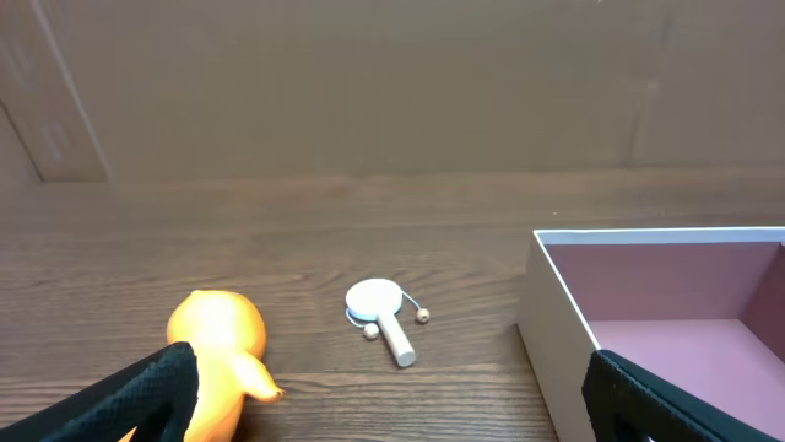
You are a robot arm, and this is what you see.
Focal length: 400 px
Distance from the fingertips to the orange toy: 20.8 centimetres.
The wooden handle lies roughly 20.9 centimetres from the fingertips.
